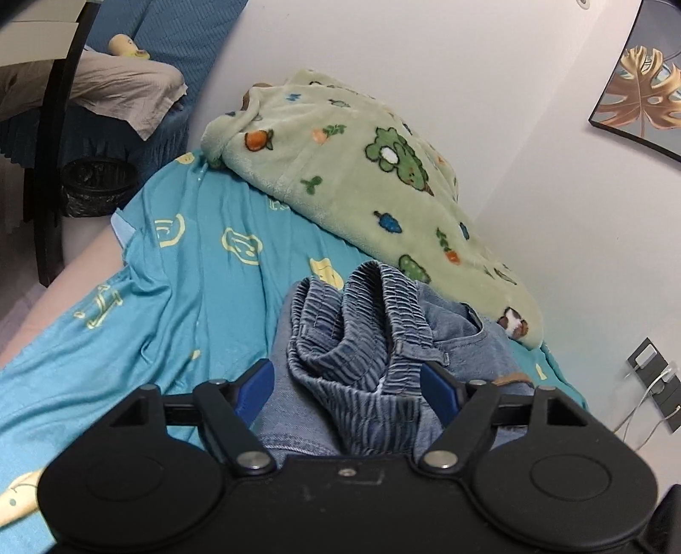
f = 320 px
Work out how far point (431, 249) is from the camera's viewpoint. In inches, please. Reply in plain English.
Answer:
Point (431, 249) has a depth from the camera of 23.8 inches.
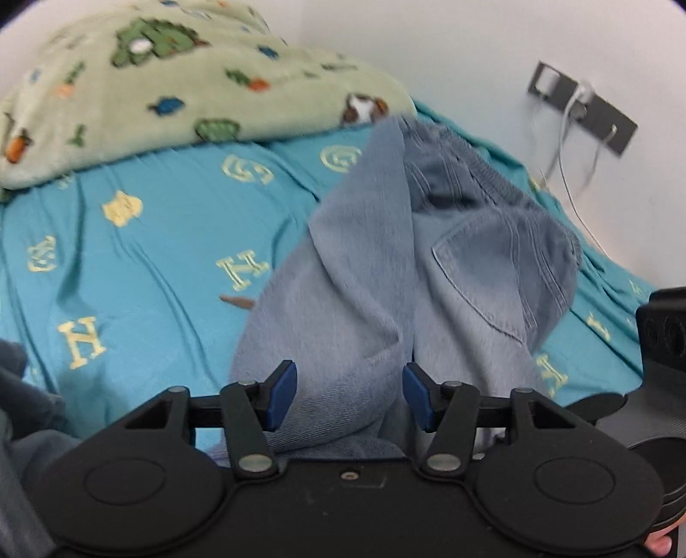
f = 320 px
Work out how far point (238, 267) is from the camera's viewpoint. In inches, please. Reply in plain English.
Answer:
Point (238, 267) has a depth from the camera of 11.3 inches.
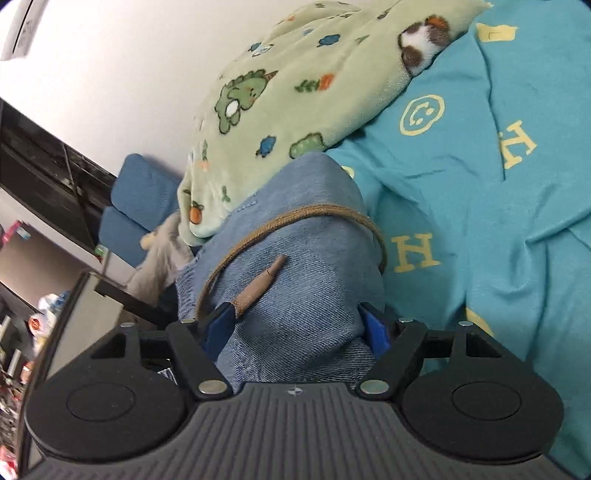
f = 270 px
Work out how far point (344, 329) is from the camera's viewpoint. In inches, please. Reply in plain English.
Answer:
Point (344, 329) has a depth from the camera of 4.5 inches.
